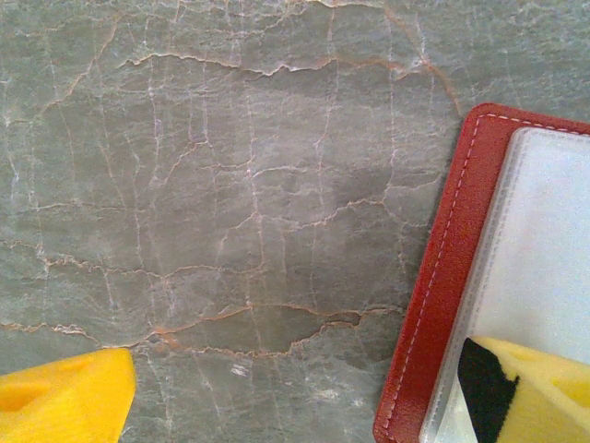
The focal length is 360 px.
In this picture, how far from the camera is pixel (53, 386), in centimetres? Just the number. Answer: 7.0
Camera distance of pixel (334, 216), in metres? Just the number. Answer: 0.115
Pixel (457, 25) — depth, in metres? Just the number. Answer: 0.105
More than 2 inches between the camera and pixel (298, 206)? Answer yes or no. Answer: yes
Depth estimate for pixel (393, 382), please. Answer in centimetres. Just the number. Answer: 11.4
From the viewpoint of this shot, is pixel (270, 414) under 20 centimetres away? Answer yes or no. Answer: yes
